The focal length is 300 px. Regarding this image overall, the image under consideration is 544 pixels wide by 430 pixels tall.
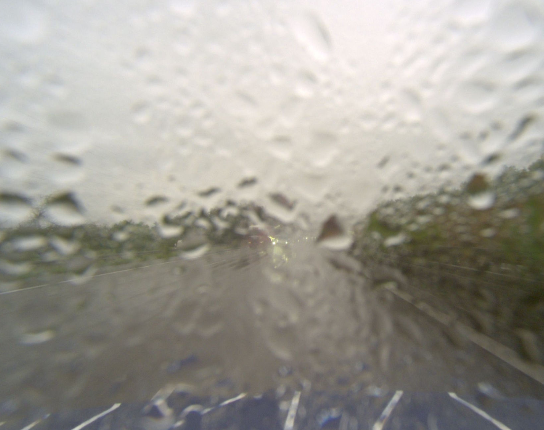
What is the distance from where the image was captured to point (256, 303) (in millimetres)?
6589

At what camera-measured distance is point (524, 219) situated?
225 inches

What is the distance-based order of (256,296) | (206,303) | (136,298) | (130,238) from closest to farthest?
(256,296) → (206,303) → (136,298) → (130,238)

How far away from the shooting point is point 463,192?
5686 centimetres

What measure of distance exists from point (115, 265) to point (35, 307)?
582 inches

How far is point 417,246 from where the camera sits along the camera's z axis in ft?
30.4

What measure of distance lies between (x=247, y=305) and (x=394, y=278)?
5028 millimetres

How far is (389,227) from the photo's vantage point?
12110 millimetres

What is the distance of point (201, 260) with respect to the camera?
971 inches

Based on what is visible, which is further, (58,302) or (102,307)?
(58,302)

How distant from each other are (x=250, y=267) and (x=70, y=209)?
3331 cm

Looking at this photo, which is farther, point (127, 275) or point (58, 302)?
point (127, 275)

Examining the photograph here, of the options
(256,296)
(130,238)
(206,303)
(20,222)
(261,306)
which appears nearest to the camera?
(261,306)

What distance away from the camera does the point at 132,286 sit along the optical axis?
1161 centimetres

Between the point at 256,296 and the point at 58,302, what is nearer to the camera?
the point at 256,296

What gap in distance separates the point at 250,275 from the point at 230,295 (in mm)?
4542

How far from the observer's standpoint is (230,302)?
7.89 m

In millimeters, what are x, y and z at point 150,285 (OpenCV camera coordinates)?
(-4418, 2667, 11362)

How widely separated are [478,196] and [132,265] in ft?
199

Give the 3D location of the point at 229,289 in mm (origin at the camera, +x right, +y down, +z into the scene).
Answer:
(-1345, 2472, 9786)

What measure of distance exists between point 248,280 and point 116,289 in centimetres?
458

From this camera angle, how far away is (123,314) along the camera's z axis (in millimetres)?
7159

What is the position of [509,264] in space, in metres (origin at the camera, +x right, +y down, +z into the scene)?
(3.74, 0.78, 4.36)
